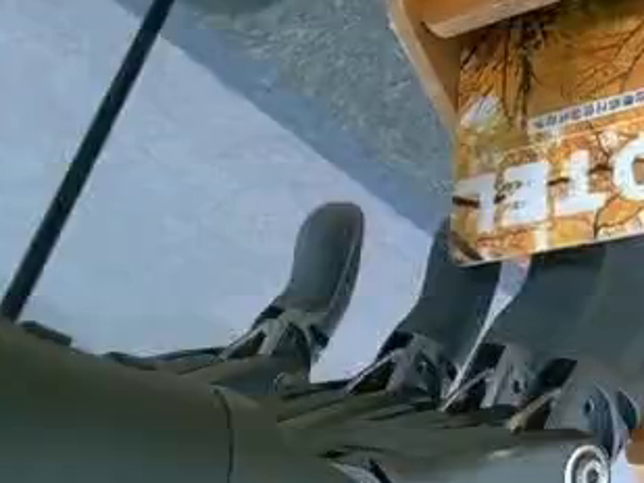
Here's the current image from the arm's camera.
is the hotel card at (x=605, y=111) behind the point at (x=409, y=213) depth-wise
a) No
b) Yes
a
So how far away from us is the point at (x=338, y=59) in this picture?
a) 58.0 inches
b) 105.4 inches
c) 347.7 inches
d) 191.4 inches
a
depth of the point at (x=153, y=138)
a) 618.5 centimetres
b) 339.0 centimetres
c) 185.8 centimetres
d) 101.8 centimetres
c
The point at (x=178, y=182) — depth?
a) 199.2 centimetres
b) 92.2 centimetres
a
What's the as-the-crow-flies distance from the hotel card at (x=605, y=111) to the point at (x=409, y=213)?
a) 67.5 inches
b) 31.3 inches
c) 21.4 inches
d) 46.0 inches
a
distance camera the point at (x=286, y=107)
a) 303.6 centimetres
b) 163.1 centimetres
b
